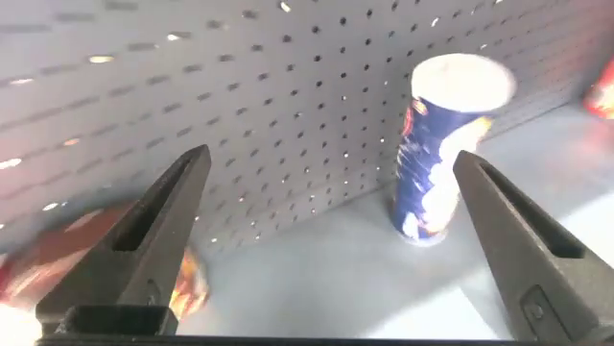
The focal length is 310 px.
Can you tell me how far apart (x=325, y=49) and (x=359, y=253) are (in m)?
0.23

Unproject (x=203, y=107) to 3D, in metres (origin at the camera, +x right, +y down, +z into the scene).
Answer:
(-0.084, -0.057, 0.257)

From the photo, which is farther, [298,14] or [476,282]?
[476,282]

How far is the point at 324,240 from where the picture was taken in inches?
15.53

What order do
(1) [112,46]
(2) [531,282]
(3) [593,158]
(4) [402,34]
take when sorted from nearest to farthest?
1. (2) [531,282]
2. (1) [112,46]
3. (4) [402,34]
4. (3) [593,158]

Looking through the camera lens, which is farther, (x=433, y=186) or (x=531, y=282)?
(x=433, y=186)

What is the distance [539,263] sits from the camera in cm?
7.9

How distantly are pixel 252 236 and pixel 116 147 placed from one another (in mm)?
195

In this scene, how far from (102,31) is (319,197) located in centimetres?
28.0

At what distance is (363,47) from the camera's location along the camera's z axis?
289 millimetres

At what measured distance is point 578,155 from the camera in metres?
0.47

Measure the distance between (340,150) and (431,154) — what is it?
0.358 ft

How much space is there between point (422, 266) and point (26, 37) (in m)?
0.40

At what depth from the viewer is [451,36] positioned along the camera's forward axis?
325mm

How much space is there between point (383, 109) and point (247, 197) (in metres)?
0.18

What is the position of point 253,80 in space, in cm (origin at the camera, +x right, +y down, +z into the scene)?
(-4.4, -8.1, 26.2)

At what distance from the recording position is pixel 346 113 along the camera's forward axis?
334 mm

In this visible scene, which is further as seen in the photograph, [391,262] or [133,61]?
[391,262]

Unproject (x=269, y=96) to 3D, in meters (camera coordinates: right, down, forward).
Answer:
(-0.033, -0.072, 0.279)

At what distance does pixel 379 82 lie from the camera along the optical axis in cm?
32.4

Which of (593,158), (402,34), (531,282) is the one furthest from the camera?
(593,158)

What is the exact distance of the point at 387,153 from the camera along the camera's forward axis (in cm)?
40.2

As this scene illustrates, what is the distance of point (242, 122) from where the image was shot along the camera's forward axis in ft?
0.93
